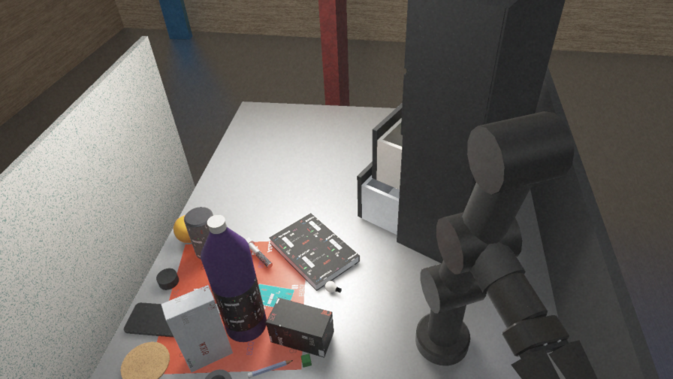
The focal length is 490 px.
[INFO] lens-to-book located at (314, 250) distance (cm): 115.3
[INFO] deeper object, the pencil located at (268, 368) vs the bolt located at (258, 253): bolt
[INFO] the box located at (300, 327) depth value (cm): 94.0
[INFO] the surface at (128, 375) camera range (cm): 95.6
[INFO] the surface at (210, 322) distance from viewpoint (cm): 89.7
